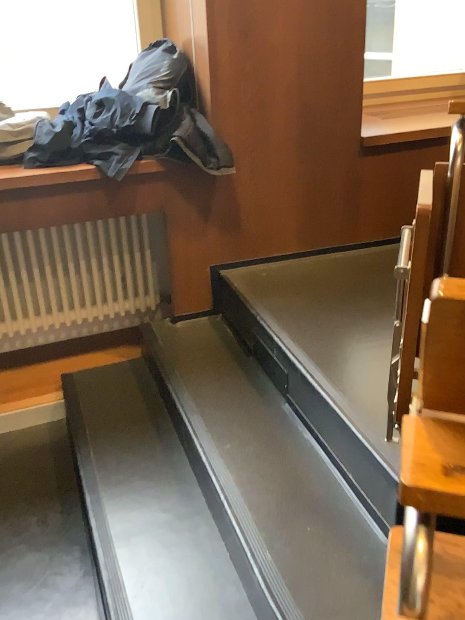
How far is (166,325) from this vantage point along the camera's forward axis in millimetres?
2527

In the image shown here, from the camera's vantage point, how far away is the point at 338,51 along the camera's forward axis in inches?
88.9

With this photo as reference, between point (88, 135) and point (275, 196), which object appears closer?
point (88, 135)

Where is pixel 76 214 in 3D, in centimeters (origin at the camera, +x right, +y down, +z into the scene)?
(-54, -33, 220)

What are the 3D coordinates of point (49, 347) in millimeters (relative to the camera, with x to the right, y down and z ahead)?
(-790, 159, 2794)

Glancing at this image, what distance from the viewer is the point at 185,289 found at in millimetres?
2504

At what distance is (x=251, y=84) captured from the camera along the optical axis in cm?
223

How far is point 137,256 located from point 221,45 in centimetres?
93

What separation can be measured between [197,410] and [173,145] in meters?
0.91

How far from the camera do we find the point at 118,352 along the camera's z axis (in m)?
2.75

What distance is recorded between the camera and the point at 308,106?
2.32m

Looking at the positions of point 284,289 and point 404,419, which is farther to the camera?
point 284,289

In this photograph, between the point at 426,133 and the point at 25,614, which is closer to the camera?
the point at 25,614

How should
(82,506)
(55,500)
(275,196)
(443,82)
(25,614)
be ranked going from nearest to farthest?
(25,614), (82,506), (55,500), (275,196), (443,82)

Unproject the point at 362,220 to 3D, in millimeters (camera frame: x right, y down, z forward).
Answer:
(540, -371, 2633)

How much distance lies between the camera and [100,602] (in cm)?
172

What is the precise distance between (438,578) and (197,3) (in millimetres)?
1923

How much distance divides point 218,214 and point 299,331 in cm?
61

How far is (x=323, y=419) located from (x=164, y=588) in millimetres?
570

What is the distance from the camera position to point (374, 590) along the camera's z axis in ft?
4.64

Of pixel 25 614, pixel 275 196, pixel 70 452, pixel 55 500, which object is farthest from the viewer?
pixel 275 196

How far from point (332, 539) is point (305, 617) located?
0.23m

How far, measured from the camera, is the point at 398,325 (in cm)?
112
